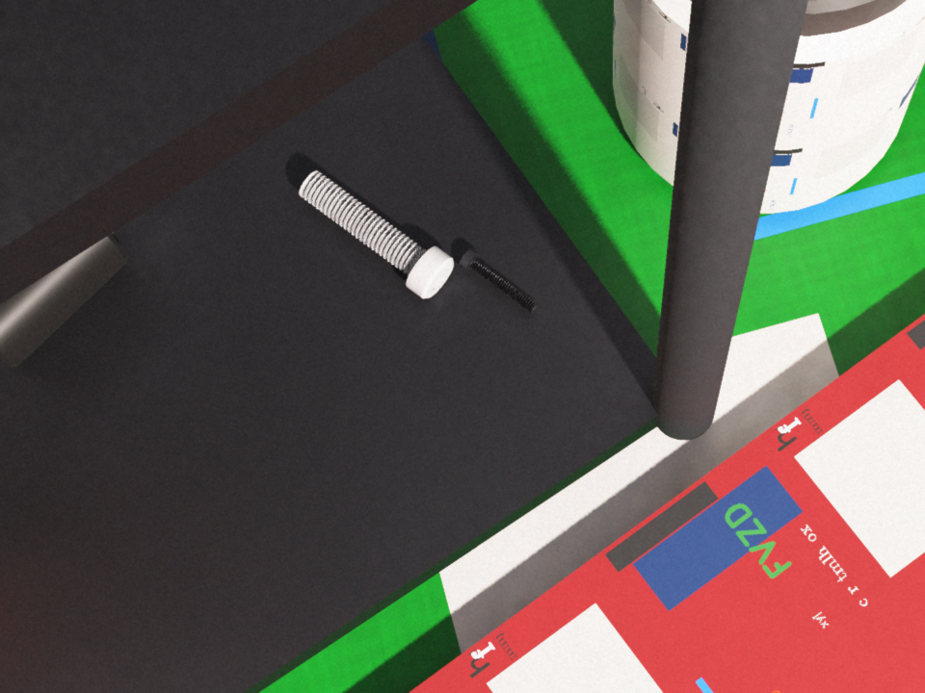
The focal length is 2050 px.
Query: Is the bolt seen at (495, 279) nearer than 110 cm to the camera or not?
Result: Yes.
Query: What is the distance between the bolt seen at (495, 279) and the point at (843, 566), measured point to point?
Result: Approximately 10.9 cm.
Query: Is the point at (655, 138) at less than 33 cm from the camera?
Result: No.
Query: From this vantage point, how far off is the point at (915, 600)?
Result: Approximately 48.5 cm.
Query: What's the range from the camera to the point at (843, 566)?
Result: Approximately 48.8 cm.
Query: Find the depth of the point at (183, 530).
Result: Approximately 49.9 cm.
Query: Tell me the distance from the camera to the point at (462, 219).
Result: Approximately 51.6 cm.
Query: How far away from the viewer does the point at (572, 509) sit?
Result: Approximately 50.7 cm.
